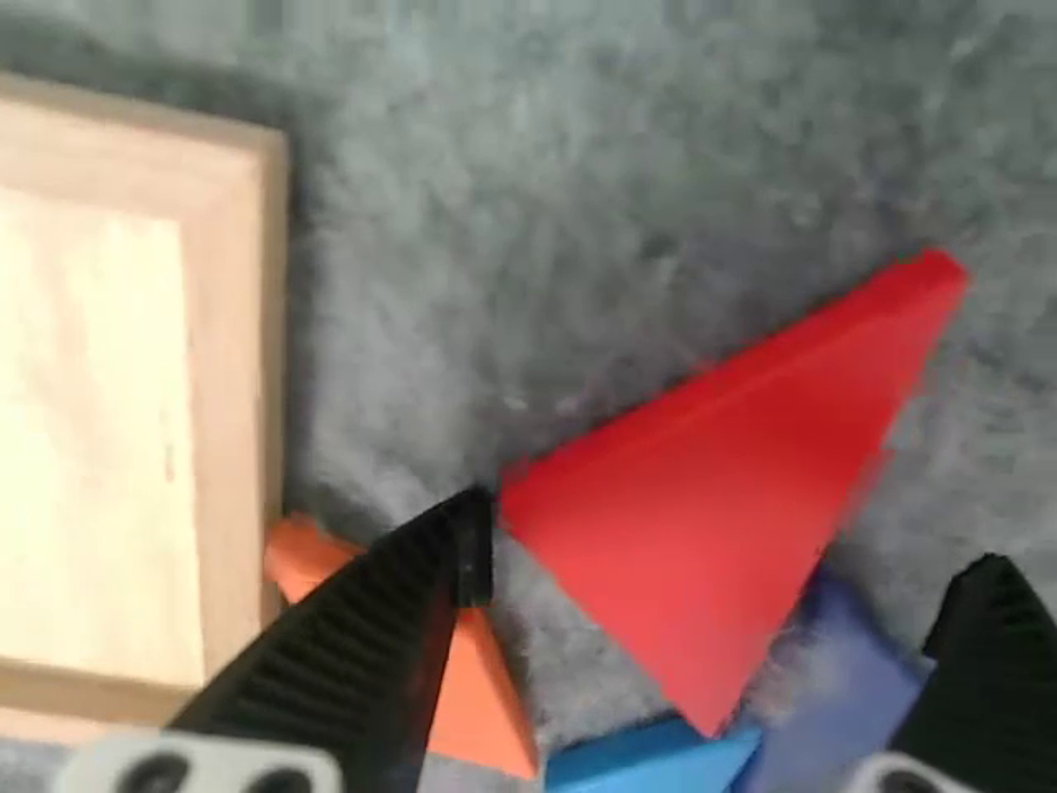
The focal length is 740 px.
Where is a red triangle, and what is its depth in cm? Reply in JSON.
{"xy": [684, 521], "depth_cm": 11.0}
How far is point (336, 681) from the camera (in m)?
0.085
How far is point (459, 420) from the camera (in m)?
0.111
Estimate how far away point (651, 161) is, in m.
0.091
